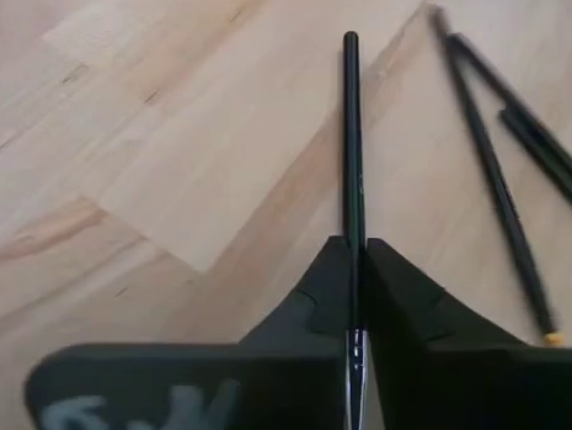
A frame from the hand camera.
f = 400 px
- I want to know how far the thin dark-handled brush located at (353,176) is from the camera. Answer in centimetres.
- About 11.6 centimetres.
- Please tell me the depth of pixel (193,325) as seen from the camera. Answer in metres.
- About 0.098 metres.
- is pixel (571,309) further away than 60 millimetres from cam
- Yes.
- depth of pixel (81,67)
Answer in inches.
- About 5.0 inches.
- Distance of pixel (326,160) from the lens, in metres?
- About 0.120 metres.
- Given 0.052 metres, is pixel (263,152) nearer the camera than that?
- No.
